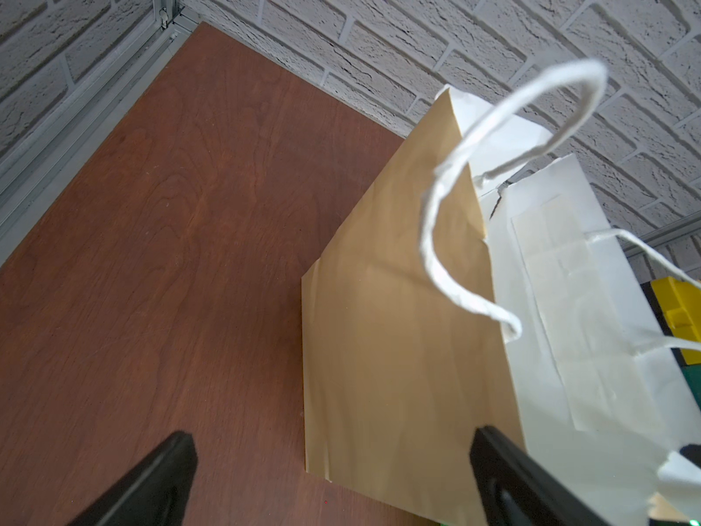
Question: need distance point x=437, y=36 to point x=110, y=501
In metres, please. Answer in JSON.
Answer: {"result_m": 0.667}

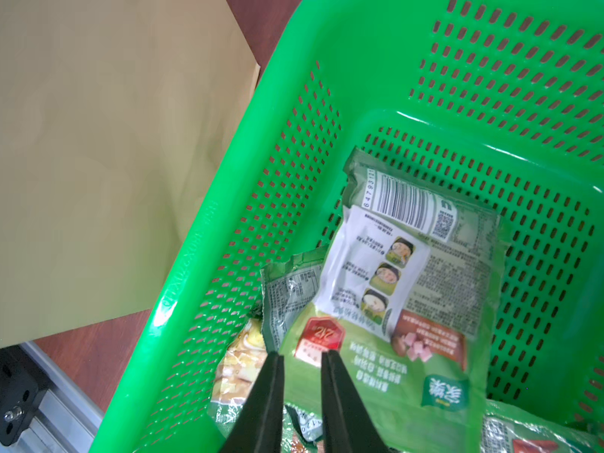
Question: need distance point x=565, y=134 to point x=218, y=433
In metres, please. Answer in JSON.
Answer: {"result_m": 0.319}

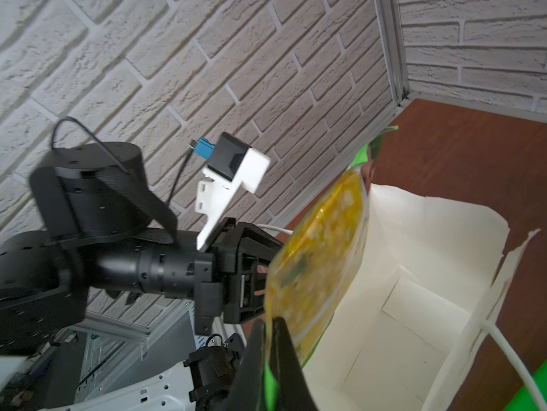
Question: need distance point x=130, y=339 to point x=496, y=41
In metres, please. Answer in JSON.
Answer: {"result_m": 1.080}

